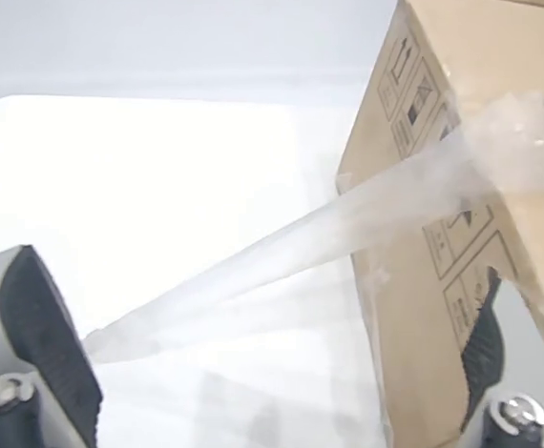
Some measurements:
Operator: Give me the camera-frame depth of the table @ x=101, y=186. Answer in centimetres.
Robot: about 35.6 centimetres
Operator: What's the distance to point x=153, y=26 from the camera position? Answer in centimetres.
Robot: about 158.3 centimetres
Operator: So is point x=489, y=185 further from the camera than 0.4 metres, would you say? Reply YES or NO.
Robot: NO
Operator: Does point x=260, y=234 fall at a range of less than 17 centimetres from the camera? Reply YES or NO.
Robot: NO
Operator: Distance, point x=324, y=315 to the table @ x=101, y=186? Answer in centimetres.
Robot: about 19.9 centimetres
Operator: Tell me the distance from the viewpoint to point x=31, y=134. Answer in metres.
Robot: about 0.379 metres
